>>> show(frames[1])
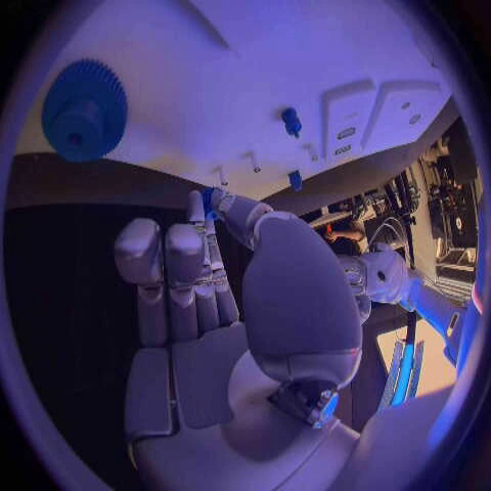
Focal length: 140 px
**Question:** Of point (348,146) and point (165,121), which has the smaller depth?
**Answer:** Point (165,121).

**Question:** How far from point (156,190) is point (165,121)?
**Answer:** 10.3 centimeters.

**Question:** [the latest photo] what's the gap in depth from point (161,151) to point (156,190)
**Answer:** 5.7 centimeters.

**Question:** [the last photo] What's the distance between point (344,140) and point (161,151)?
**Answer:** 20.7 centimeters.

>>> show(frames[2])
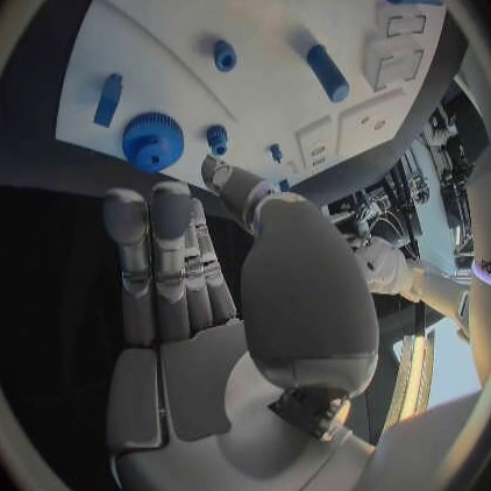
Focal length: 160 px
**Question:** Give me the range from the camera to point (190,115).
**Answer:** 11.8 centimeters.

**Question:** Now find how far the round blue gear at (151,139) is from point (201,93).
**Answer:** 5.4 centimeters.

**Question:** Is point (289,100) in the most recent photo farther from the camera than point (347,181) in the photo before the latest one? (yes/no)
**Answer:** No.

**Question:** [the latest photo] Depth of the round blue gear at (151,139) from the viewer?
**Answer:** 10.9 centimeters.

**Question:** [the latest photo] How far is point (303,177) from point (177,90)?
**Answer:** 29.3 centimeters.

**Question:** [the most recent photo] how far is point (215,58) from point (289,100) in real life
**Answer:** 9.3 centimeters.

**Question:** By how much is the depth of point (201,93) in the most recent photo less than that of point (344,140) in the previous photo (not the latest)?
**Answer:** 2.2 centimeters.

